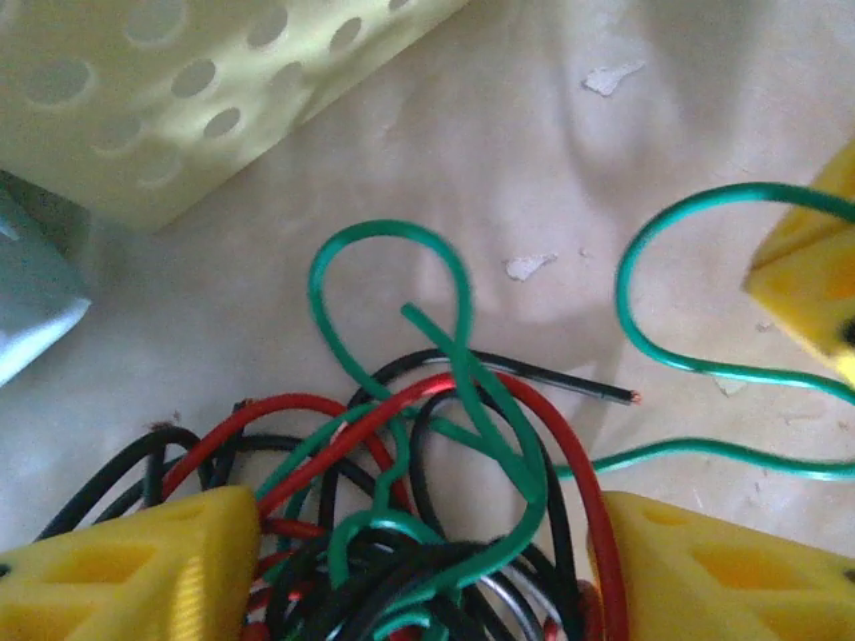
For the fingers to line up with the light blue basket at (43, 293), the hand should shift 7 cm to the left.
